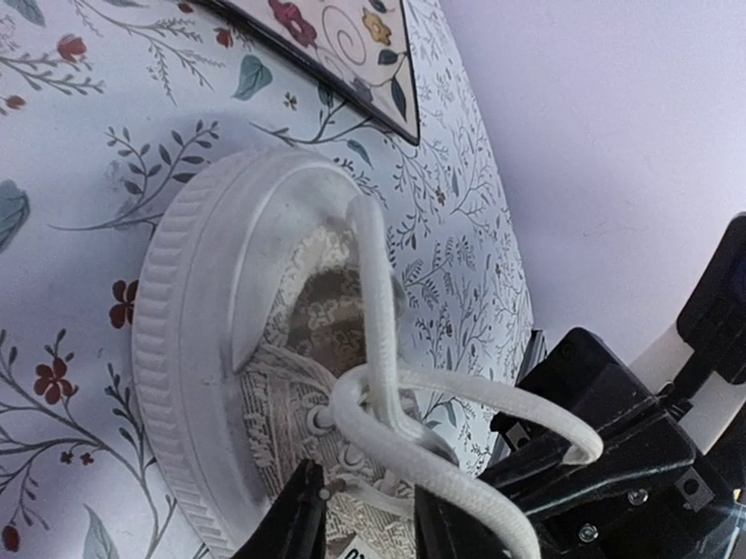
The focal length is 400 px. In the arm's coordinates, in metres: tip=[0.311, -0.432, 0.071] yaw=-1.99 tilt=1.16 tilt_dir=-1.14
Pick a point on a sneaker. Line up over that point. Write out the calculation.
Sneaker: pixel (271, 297)
Where the gripper would land: (371, 475)
Error right in the image ~ -0.020 m
Error up in the image ~ 0.046 m
Image right, in the arm's axes = (cos(yaw), sin(yaw)) = (cos(-1.99), sin(-1.99)) = (-0.407, -0.913)
Image up, in the arm's axes = (-sin(yaw), cos(yaw)) = (0.913, -0.407)
Move = error right * image right + error up * image up = -0.020 * (-0.407, -0.913) + 0.046 * (0.913, -0.407) = (0.050, 0.000) m
Target = tip + move = (0.311, -0.432) + (0.050, 0.000) = (0.361, -0.432) m
Distance to move = sqrt(0.050**2 + 0.000**2) = 0.050 m
Already lined up (within 0.02 m)? 0.050 >= 0.02, so no
